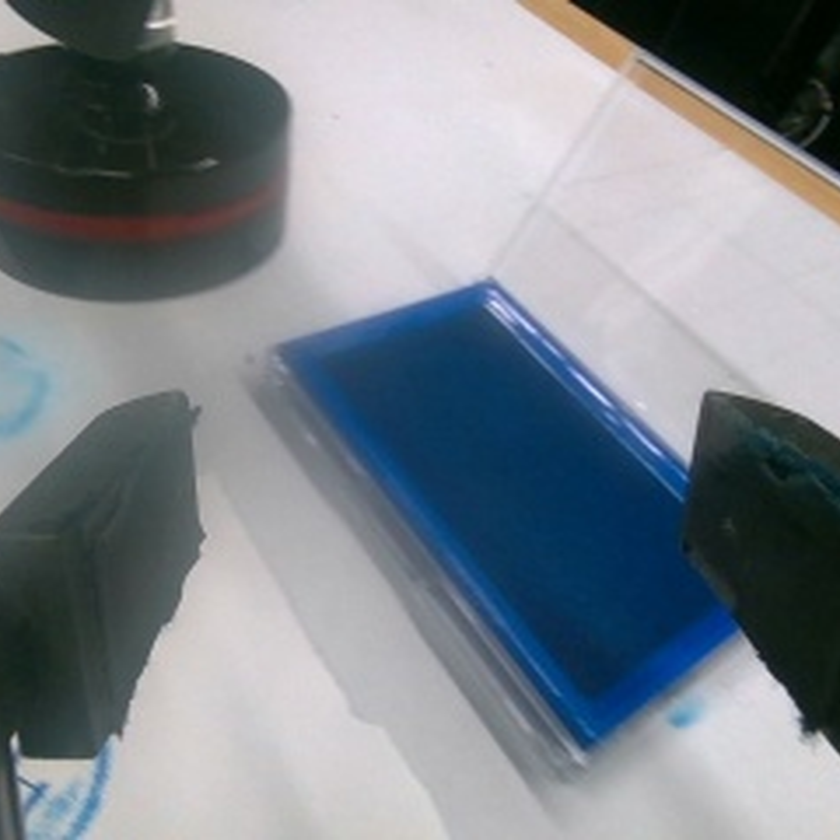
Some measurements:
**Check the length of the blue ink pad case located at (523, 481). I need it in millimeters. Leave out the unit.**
130

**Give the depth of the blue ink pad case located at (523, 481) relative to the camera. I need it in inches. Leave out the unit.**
8.0

